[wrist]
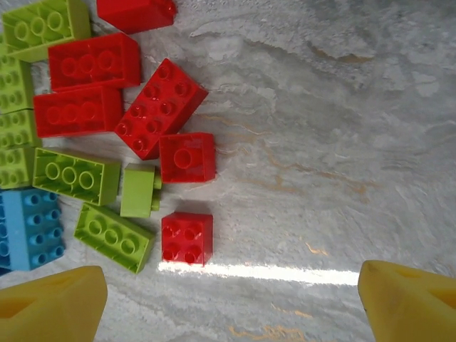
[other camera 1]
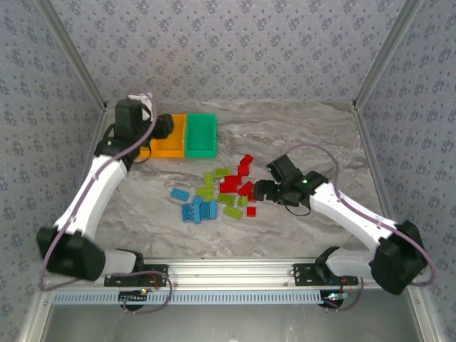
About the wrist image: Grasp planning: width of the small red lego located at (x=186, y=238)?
35 mm
